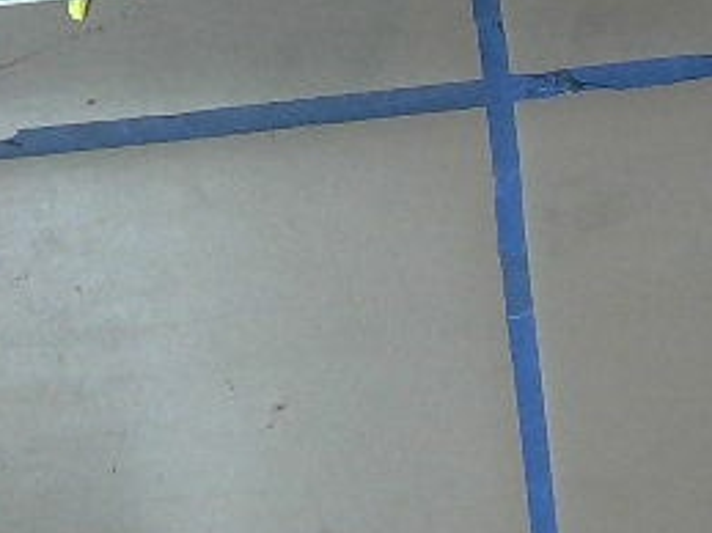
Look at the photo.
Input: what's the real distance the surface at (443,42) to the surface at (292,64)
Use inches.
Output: Around 2.2 inches
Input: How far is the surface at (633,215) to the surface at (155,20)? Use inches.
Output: Around 7.4 inches
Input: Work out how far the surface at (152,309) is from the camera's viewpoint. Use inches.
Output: Around 19.3 inches
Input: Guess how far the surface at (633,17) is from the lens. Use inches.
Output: Around 17.6 inches
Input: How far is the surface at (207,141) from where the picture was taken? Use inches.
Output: Around 18.6 inches
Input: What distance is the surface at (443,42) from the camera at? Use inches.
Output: Around 18.0 inches
